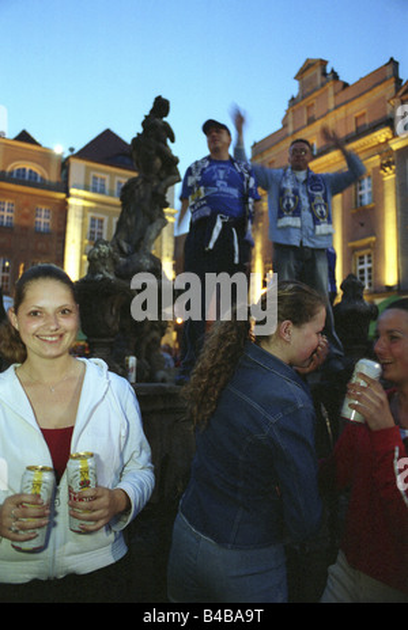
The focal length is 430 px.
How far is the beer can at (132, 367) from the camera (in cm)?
455.9
